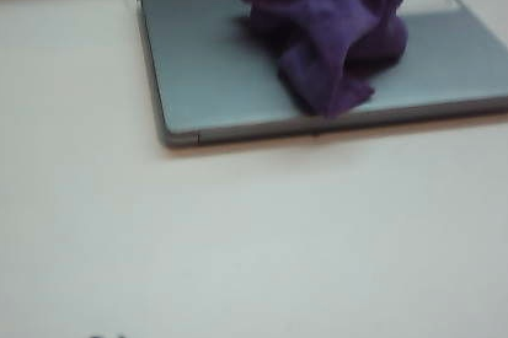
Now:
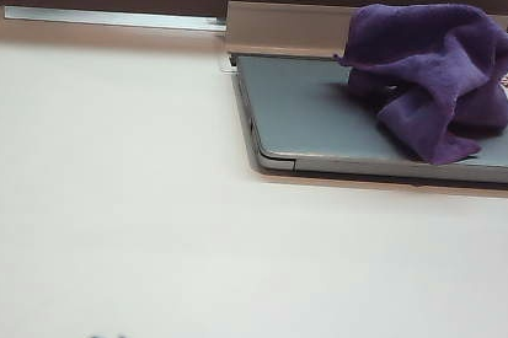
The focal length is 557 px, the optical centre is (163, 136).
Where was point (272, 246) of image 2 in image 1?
[180, 241]
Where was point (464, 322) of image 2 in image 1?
[349, 295]
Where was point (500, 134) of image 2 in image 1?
[396, 62]
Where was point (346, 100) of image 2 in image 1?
[250, 40]
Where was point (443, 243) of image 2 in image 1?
[337, 205]
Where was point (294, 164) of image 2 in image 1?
[198, 137]
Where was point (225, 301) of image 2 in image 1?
[139, 316]
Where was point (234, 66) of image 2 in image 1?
[139, 1]
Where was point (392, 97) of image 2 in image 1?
[292, 41]
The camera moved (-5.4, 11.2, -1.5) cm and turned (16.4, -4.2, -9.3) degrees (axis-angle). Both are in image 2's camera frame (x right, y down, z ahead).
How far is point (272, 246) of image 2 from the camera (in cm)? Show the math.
Match in image 1: (180, 241)
Lens distortion: small
Without the rotation = (180, 241) rotated by (-16.4, 4.2, 9.3) degrees = (192, 426)
Parallax in y = 426 - 246 = 180 px
Pixels from centre = 426 - 136 = 290 px
Depth = (focal length * move down - pixels from centre * move ahead) / parallax = (557 * 11.2 - 290 * (-1.5)) / 180 = (6238.4 - (-435)) / 180 = 6673.4 / 180 = 37.1 cm
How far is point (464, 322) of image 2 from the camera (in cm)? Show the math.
Match in image 1: (349, 295)
Lens distortion: small
Without the rotation = (349, 295) rotated by (-16.4, 4.2, 9.3) degrees = (380, 535)
Parallax in y = 535 - 322 = 213 px
Pixels from centre = 535 - 136 = 399 px
Depth = (focal length * move down - pixels from centre * move ahead) / parallax = (557 * 11.2 - 399 * (-1.5)) / 213 = (6238.4 - (-598.5)) / 213 = 6836.9 / 213 = 32.1 cm
